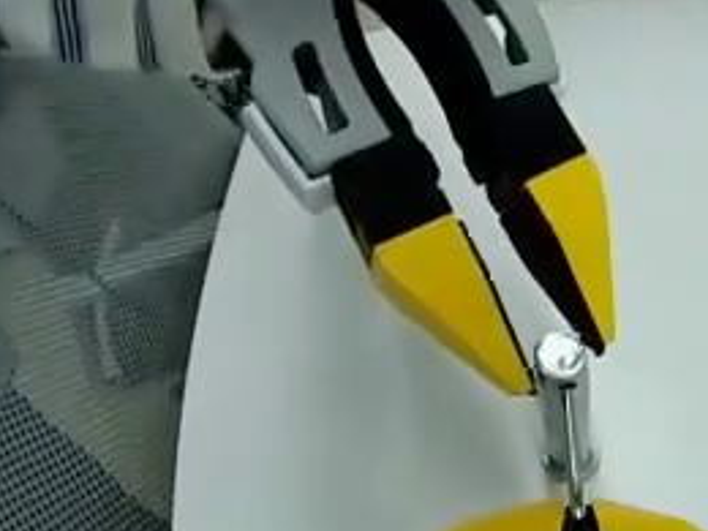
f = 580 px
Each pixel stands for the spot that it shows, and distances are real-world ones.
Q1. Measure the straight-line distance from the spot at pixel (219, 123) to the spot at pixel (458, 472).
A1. ~29 centimetres

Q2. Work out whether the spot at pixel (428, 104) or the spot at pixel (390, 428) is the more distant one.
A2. The spot at pixel (428, 104) is further.

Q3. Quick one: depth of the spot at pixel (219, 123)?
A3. Estimated at 39 centimetres.

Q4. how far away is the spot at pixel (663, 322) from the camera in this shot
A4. That's 19 centimetres.

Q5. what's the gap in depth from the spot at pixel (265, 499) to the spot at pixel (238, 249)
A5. 11 centimetres, approximately.

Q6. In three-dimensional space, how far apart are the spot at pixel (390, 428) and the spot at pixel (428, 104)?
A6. 22 centimetres

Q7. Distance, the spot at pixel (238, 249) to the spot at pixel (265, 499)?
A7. That's roughly 14 centimetres.

